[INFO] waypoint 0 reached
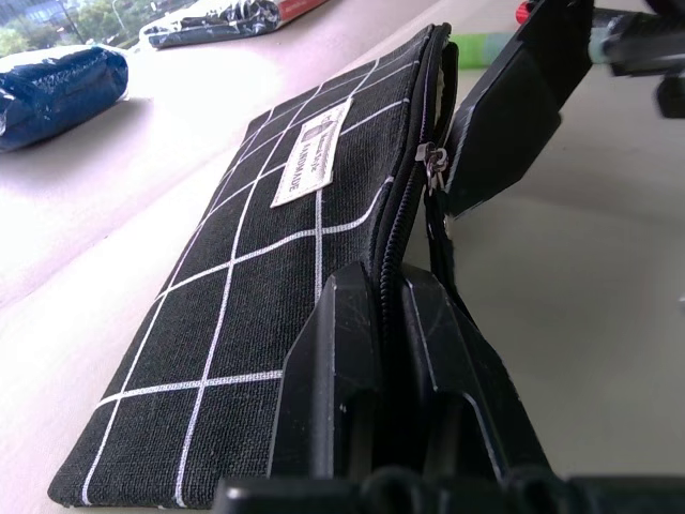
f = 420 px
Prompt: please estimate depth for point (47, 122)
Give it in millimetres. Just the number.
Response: 319

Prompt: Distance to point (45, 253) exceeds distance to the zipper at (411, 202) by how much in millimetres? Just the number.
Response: 106

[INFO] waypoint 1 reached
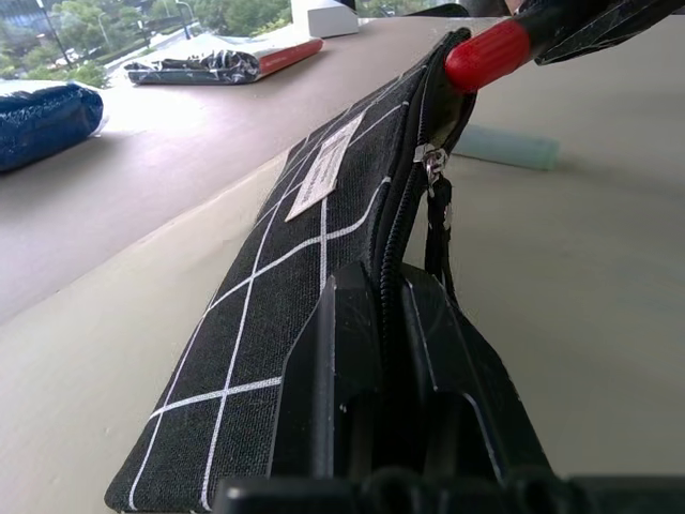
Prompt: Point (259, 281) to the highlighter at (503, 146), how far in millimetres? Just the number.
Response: 184

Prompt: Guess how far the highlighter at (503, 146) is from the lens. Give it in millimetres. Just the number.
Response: 257

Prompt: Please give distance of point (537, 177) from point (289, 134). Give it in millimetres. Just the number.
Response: 181

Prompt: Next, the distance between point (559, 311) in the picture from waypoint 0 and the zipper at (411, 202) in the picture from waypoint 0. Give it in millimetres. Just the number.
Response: 58

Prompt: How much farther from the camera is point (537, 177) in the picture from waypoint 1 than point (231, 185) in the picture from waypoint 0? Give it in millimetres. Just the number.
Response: 59

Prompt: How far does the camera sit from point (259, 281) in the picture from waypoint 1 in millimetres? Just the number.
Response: 147

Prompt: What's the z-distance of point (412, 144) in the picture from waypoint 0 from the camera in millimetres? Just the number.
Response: 119

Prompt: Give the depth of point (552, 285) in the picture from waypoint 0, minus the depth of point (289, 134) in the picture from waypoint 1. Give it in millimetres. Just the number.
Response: -197

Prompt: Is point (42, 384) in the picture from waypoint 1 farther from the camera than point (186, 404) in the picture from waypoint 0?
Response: yep

